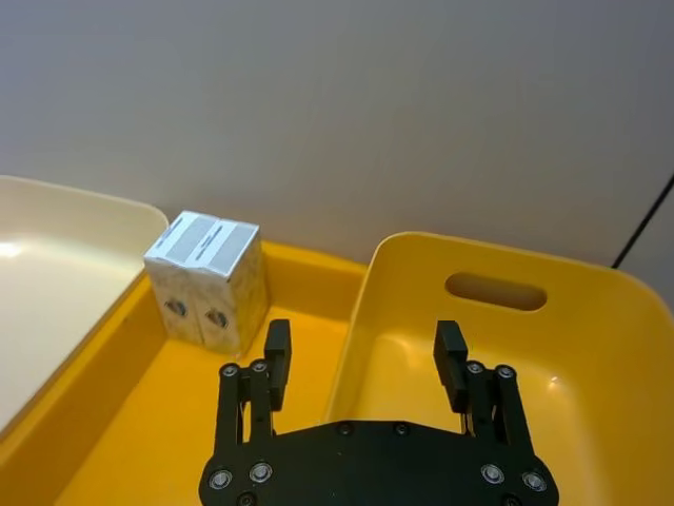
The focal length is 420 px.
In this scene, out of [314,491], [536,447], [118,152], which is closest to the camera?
[314,491]

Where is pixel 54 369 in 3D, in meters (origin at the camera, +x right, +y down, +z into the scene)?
(-0.179, 0.073, 0.258)

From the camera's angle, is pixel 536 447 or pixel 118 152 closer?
pixel 536 447

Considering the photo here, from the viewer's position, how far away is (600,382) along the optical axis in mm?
321

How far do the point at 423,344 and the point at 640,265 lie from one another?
0.178 metres

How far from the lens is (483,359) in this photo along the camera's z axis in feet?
1.201

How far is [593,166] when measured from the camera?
0.264 m

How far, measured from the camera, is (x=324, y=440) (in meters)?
0.119

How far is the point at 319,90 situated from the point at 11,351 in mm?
340

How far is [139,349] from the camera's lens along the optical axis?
326 millimetres

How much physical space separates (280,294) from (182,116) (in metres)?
0.175

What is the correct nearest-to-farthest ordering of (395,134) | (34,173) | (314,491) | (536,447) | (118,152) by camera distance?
(314,491)
(395,134)
(536,447)
(118,152)
(34,173)

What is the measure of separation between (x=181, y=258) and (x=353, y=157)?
146 mm

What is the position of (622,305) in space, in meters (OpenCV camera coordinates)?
(0.209, 0.038, 0.301)

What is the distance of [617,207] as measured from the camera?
0.276 metres

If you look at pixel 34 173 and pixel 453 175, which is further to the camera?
pixel 34 173

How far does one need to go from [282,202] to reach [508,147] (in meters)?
0.178

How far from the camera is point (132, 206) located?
39.1 cm

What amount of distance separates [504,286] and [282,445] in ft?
0.876

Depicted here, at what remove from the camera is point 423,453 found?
0.376 ft

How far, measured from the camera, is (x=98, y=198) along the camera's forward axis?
0.397m

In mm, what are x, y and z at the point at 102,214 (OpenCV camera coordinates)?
(-234, -38, 407)

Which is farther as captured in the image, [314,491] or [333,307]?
[333,307]
